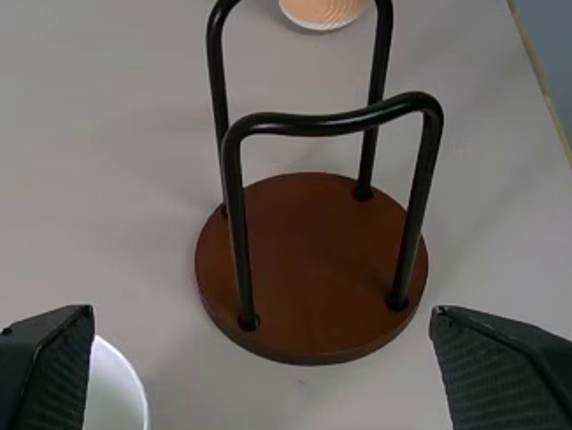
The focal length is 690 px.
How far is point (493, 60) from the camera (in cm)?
39.0
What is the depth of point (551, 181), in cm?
33.5
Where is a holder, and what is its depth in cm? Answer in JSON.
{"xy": [328, 232], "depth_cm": 32.3}
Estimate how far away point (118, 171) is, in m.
0.371
